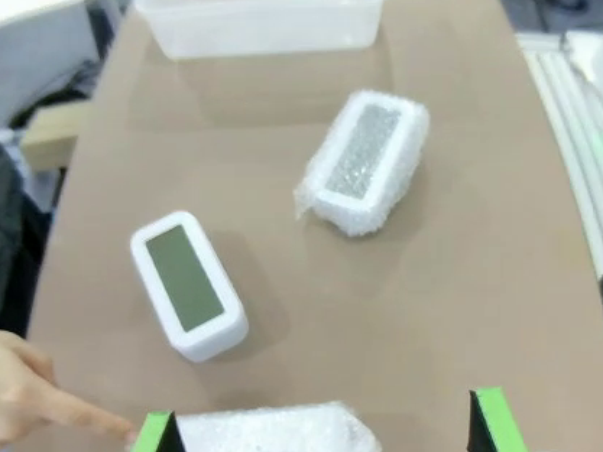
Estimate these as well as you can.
Input: How far does point (10, 41) lie from the point of view of this shot?
Options: 465.6 cm | 239.1 cm | 1765.2 cm | 906.6 cm
Output: 239.1 cm
Input: Give me the direct distance from the bare white clock near (188, 282) to point (527, 19).
Options: 222.8 cm | 316.9 cm | 641.4 cm | 450.9 cm
Output: 222.8 cm
Input: i need the depth for point (376, 202)
Options: 28.5 cm | 48.7 cm
Output: 48.7 cm
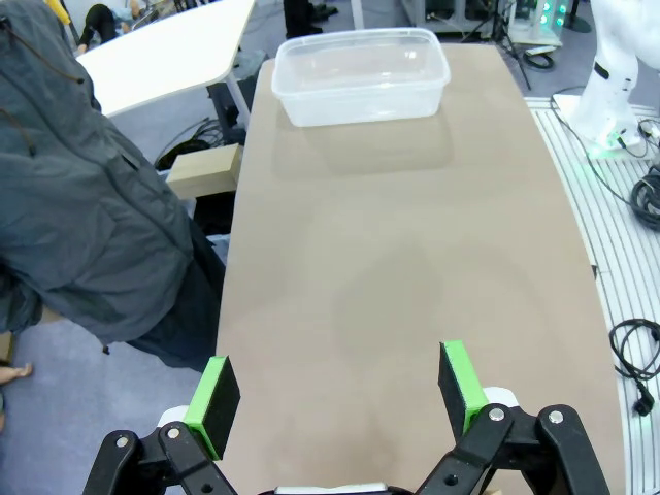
Input: How far does the tub near (361, 64) lie from the point of view of this shot?
Options: 75.3 cm | 108.5 cm
Output: 75.3 cm
Input: Give me the direct distance from point (284, 66) to the tub near (361, 64).
Options: 36.6 cm | 25.4 cm | 17.6 cm
Output: 17.6 cm
Input: i need the depth for point (54, 449)
Options: 272.4 cm | 132.0 cm
Output: 132.0 cm
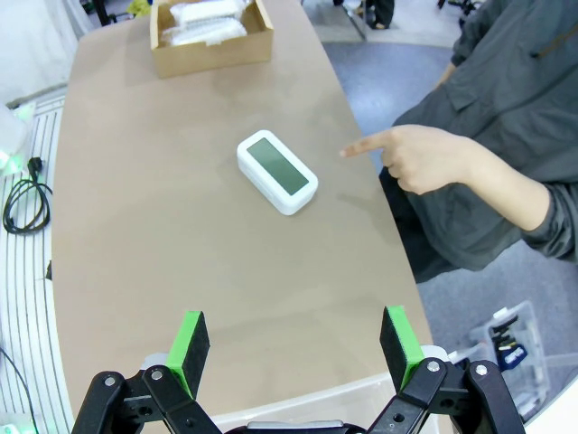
Input: How far does the brown cardboard box near (212, 53) lie from the point of view of this shot?
Options: 123.2 cm | 58.5 cm | 259.6 cm | 27.8 cm
Output: 58.5 cm
Input: Give me the direct distance from point (554, 278) to point (494, 332).
Options: 487.0 cm | 71.3 cm | 256.7 cm | 135.3 cm
Output: 71.3 cm
Input: i need the depth for point (554, 278)
Options: 35.4 cm | 74.5 cm | 16.8 cm | 156.9 cm
Output: 156.9 cm
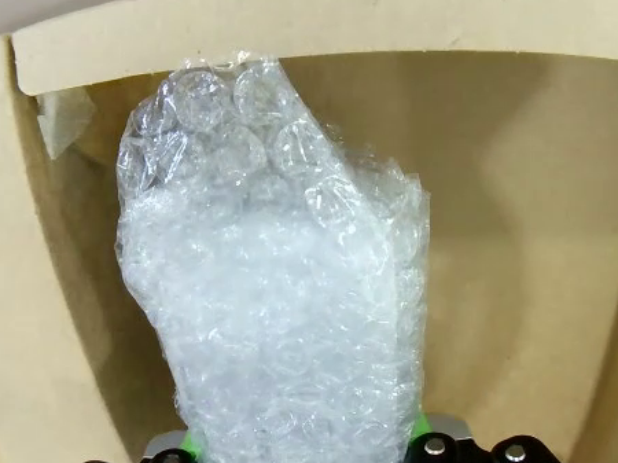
Input: How far does point (216, 264) lie from the point of view of this shot?
Options: 8.8 cm | 14.7 cm
Output: 8.8 cm
Input: Give me the direct distance from the wrapped clock near (275, 313) to the cardboard box near (521, 190).
Options: 40.8 cm | 12.1 cm | 22.3 cm
Output: 12.1 cm
Input: i need the depth for point (431, 164)
Options: 17.2 cm | 10.5 cm
Output: 17.2 cm
